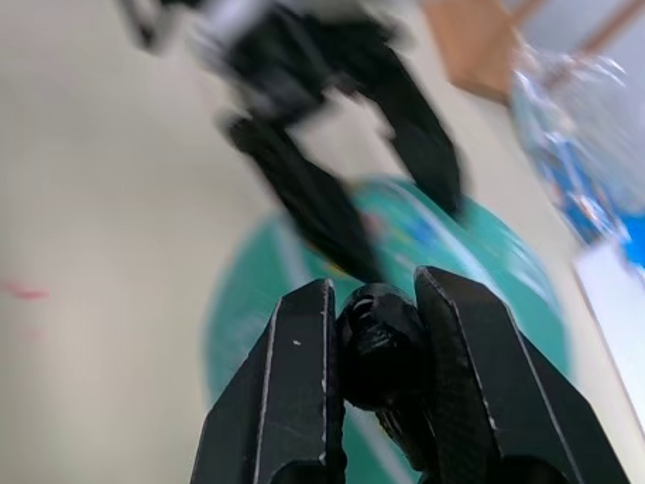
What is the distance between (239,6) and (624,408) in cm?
48.7

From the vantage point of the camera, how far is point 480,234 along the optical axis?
0.752ft

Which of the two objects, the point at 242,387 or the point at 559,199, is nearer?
the point at 242,387

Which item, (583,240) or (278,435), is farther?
(583,240)

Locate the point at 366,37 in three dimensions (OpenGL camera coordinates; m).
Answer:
(0.016, 0.076, -0.206)

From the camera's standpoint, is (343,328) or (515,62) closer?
(343,328)

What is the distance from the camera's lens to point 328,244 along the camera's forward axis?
0.20 meters

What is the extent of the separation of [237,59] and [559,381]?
0.507 feet

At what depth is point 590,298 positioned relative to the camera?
535 millimetres

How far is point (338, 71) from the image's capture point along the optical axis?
202 millimetres

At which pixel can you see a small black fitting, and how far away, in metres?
(376, 339), 0.083 metres

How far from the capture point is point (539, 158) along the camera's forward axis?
0.64 m

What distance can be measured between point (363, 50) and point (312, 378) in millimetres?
167

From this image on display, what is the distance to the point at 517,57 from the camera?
667mm

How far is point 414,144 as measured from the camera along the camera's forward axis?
23.2 centimetres

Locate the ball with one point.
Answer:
(504, 289)

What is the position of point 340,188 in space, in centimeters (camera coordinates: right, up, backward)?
(0.7, 2.0, -20.5)

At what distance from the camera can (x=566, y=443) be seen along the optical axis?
6.0cm
